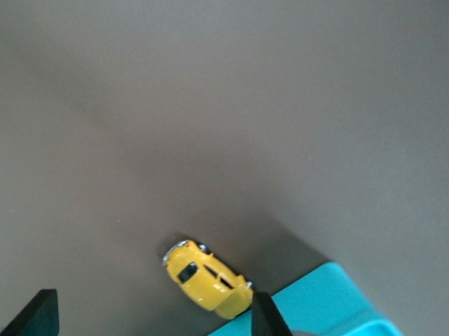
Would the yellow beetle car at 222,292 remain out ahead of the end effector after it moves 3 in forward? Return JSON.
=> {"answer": true}
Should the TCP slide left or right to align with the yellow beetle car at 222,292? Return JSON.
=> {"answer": "right"}
